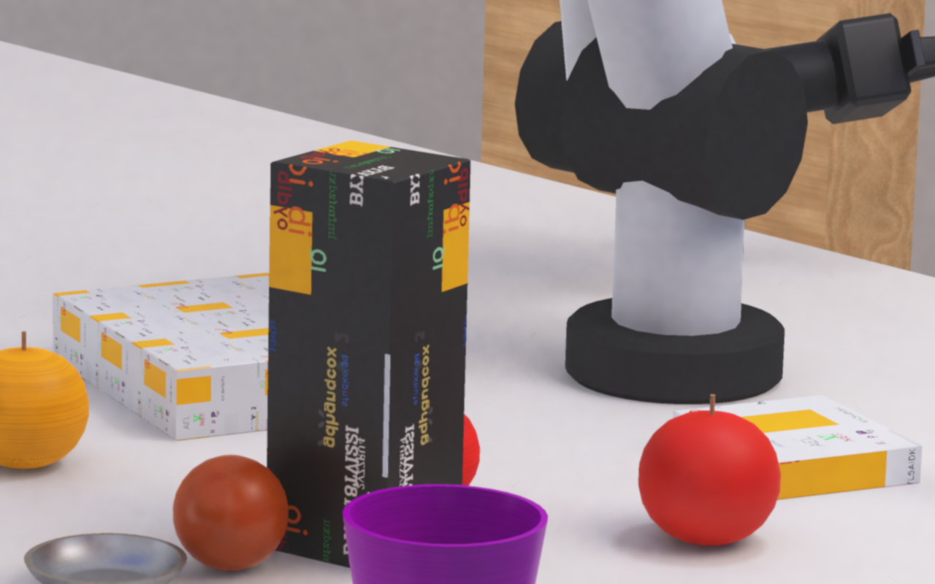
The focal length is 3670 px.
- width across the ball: 0.2 ft
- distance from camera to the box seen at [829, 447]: 6.4 ft
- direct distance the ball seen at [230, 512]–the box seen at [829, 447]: 1.2 ft
